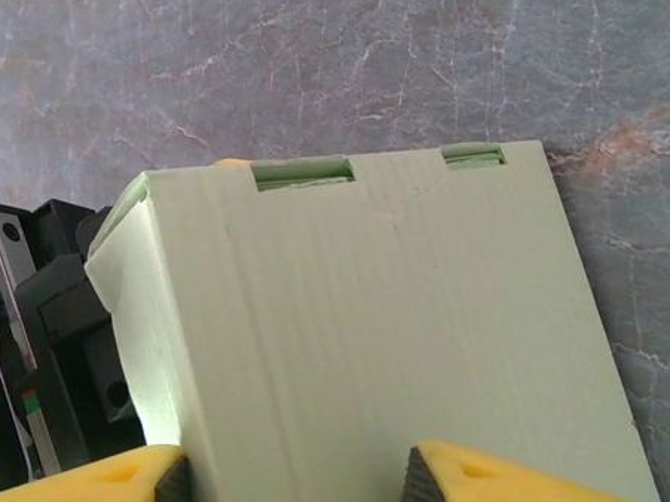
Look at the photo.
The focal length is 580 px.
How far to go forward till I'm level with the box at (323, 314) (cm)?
1.0 cm.
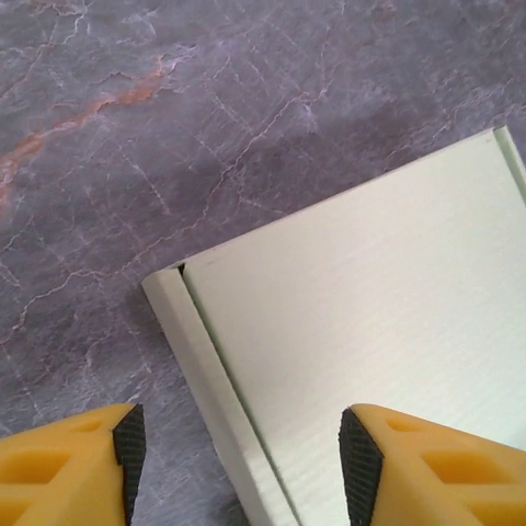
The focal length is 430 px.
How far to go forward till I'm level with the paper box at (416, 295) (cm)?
5.7 cm.
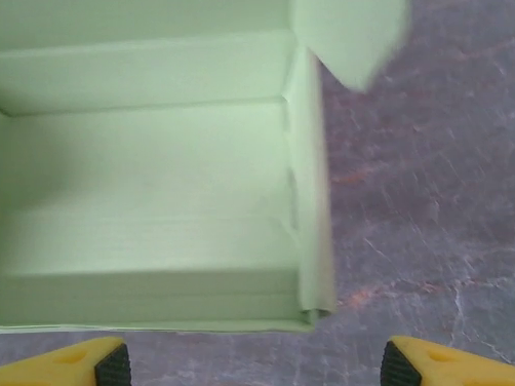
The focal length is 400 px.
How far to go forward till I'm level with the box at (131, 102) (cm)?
11.9 cm.
